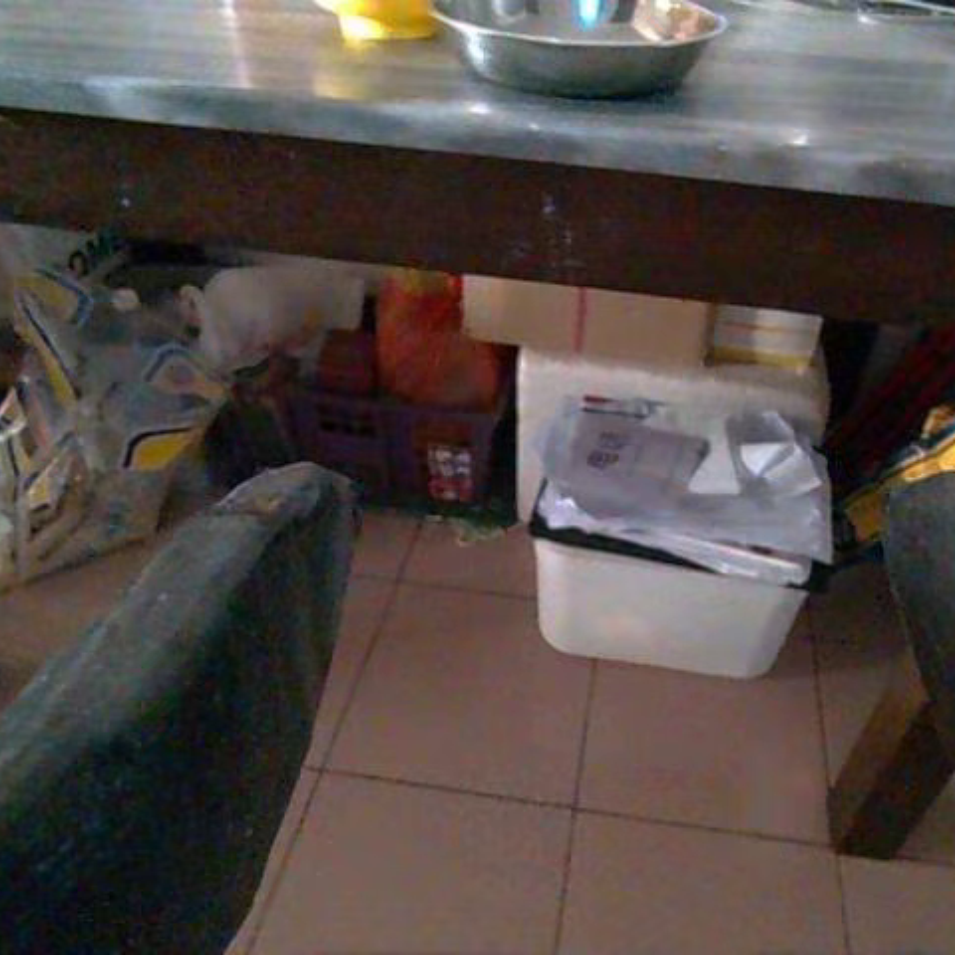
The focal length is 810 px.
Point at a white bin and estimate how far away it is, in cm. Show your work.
Pixel: (607, 605)
Endpoints: (537, 587), (781, 644)
Span in the image = √((781 − 537)² + (644 − 587)²) = 251 px
Physical span ≈ 29.0 cm
Depth = focal length × physical span / span in the image = 810 × 29.0 / 251 = 93.6 cm
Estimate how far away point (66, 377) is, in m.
0.937
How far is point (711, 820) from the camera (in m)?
0.854
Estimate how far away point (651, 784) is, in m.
0.880
